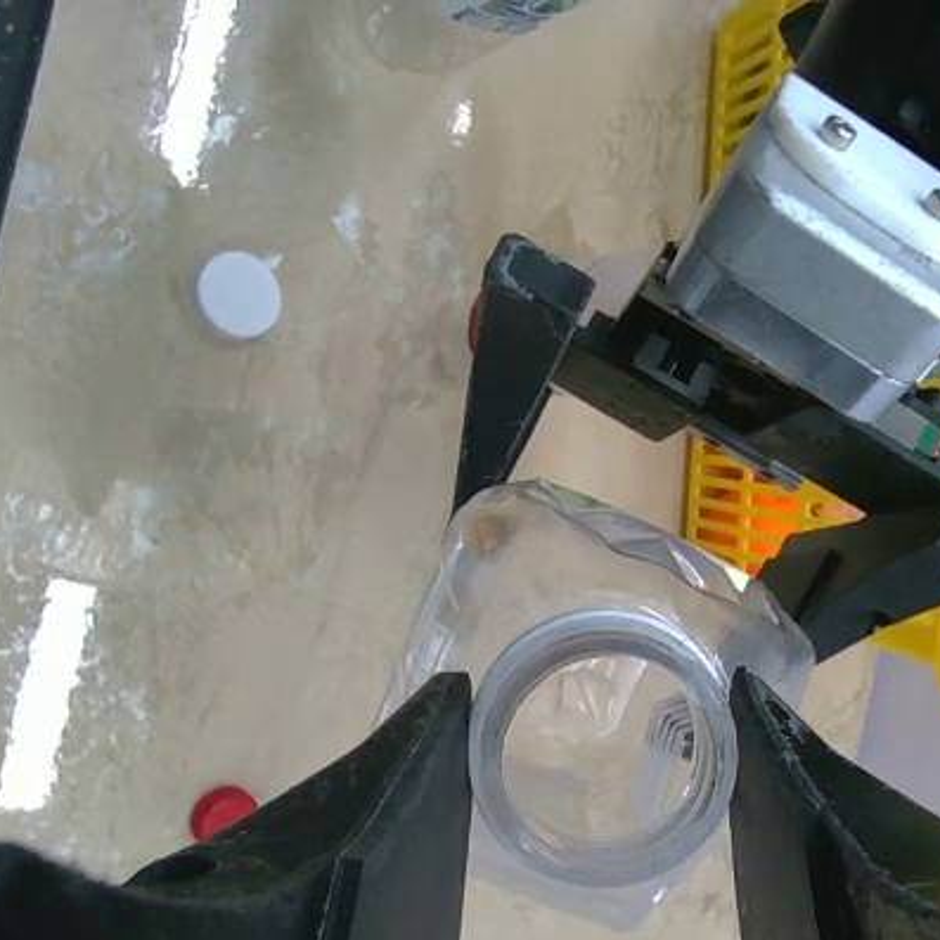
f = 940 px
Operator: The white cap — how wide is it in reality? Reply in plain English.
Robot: 0.037 m
